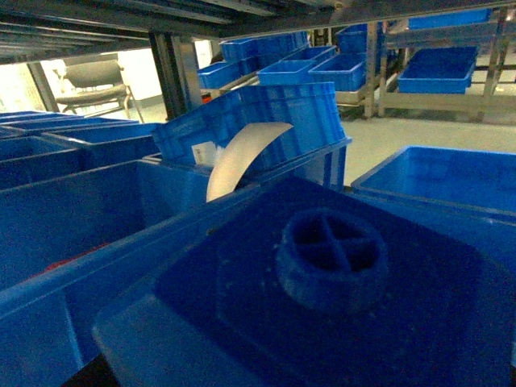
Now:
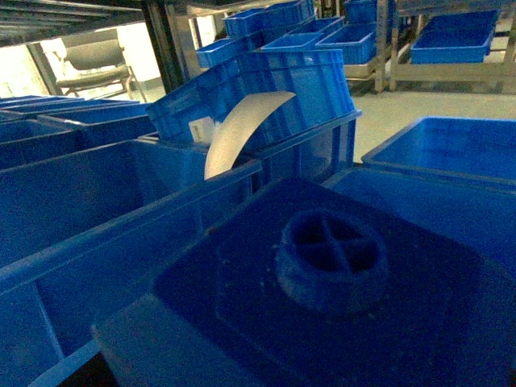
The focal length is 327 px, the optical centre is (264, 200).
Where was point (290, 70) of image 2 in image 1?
[287, 101]
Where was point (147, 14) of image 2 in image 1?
[155, 43]
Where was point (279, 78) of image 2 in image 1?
[277, 108]
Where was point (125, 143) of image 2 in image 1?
[130, 164]
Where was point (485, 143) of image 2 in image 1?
[465, 171]
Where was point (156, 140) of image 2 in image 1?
[159, 161]
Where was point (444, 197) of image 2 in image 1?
[425, 221]
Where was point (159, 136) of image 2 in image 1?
[162, 157]
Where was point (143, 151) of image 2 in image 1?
[147, 171]
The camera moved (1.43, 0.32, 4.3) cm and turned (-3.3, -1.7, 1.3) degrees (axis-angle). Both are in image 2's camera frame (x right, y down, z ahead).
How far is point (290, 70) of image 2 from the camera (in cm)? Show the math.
In image 1: (287, 101)
Lens distortion: small
With the camera's turn undone = (287, 101) rotated by (3.3, 1.7, -1.3) degrees = (295, 79)
Disparity in y = 79 - 70 = 9 px, too small to triangulate
Estimated depth ~ 65.7 cm
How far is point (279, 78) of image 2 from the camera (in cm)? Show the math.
In image 1: (277, 108)
Lens distortion: small
With the camera's turn undone = (277, 108) rotated by (3.3, 1.7, -1.3) degrees = (285, 87)
Disparity in y = 87 - 78 = 9 px, too small to triangulate
Estimated depth ~ 62.9 cm
